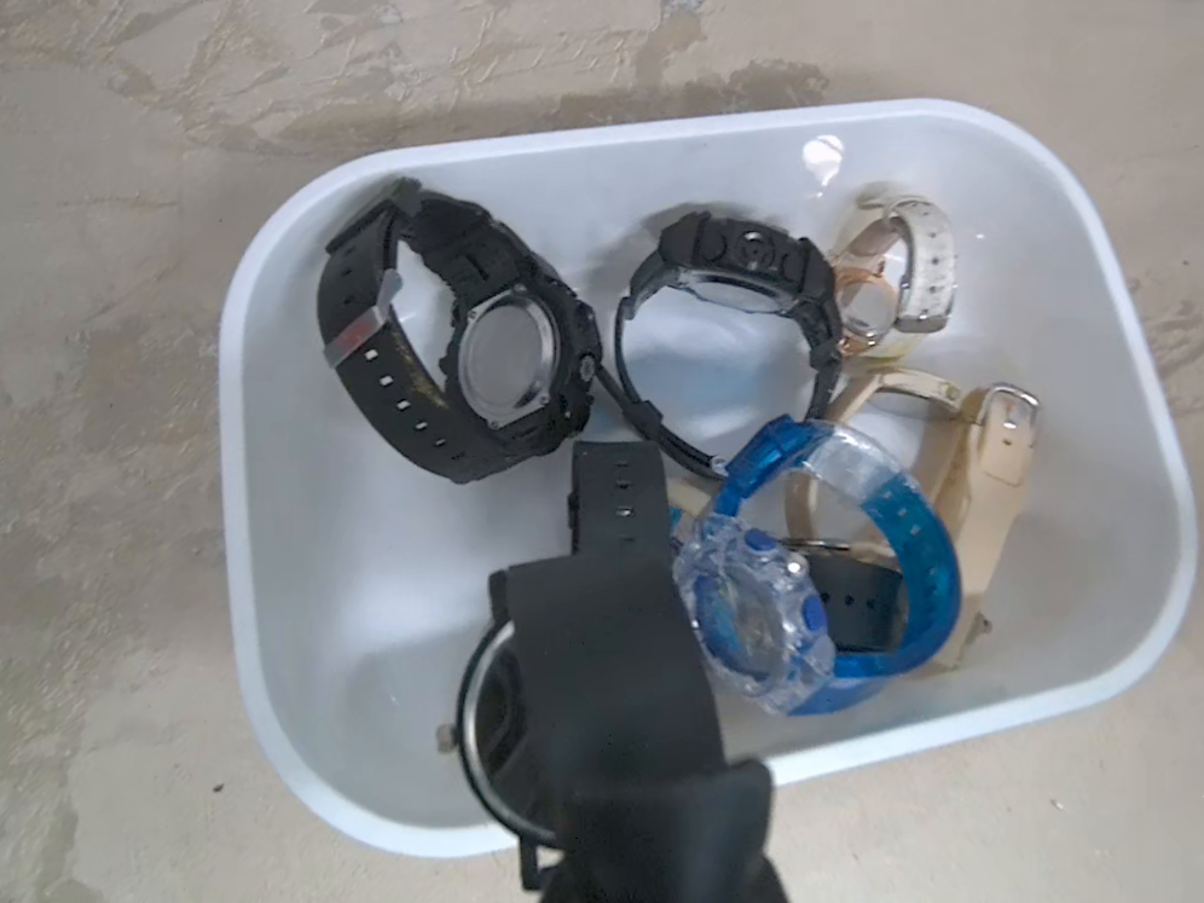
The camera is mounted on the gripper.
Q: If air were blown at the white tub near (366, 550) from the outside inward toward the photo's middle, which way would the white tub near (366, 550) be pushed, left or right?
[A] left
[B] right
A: B
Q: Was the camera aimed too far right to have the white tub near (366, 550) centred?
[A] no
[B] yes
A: B
